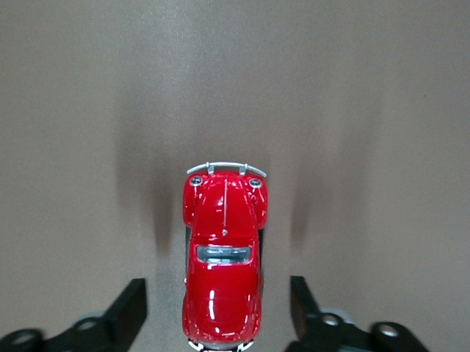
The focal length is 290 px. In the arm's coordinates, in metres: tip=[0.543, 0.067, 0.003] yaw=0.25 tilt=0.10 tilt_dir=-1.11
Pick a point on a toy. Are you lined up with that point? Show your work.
Toy: pixel (224, 202)
Going straight down, the gripper lands at: (219, 286)
Error right in the picture ≈ 0.005 m
Error up in the picture ≈ 0.055 m
Picture right, in the arm's axes = (cos(yaw), sin(yaw)) = (cos(0.25), sin(0.25)) = (0.969, 0.247)
Picture up, in the arm's axes = (-sin(yaw), cos(yaw)) = (-0.247, 0.969)
Move = error right · picture right + error up · picture up = 0.005 · (0.969, 0.247) + 0.055 · (-0.247, 0.969) = (-0.009, 0.055) m
New position = tip + move = (0.543, 0.067) + (-0.009, 0.055) = (0.534, 0.122) m
Length of the move = √((-0.009)² + 0.055²) = 0.056 m
Lined up (within 0.02 m)? 0.056 ≥ 0.02, so no
